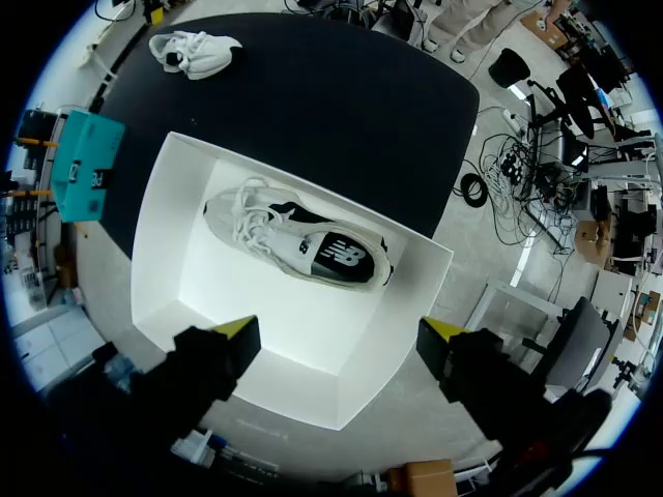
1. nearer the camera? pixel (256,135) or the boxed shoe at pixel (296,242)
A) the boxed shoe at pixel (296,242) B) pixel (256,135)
A)
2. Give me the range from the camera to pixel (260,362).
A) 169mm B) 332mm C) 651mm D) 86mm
B)
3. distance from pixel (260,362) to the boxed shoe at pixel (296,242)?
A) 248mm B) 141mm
A)
